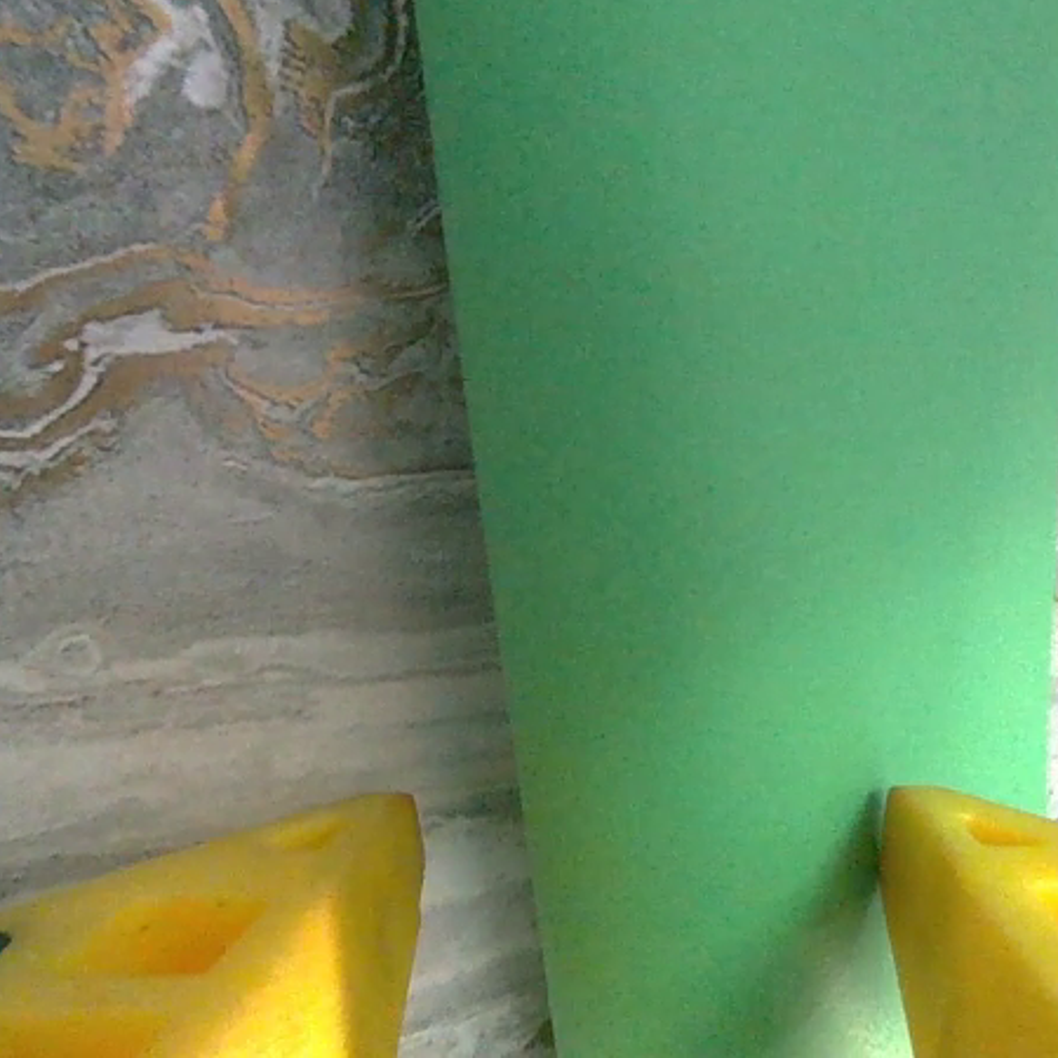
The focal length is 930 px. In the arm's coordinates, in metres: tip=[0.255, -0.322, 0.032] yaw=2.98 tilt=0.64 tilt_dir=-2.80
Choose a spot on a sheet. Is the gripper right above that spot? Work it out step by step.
Sheet: pixel (765, 400)
Where the gripper would land: (647, 842)
Error right in the picture: about 0.006 m
Error up in the picture: about 0.045 m
Picture right, in the arm's axes = (cos(yaw), sin(yaw)) = (cos(2.98), sin(2.98)) = (-0.987, 0.161)
Picture up, in the arm's axes = (-sin(yaw), cos(yaw)) = (-0.161, -0.987)
Move = error right * picture right + error up * picture up = 0.006 * (-0.987, 0.161) + 0.045 * (-0.161, -0.987) = (-0.013, -0.043) m
New position = tip + move = (0.255, -0.322) + (-0.013, -0.043) = (0.242, -0.365) m
Length of the move = sqrt((-0.013)^2 + (-0.043)^2) = 0.045 m
Lined up (within 0.02 m)? 0.045 >= 0.02, so no
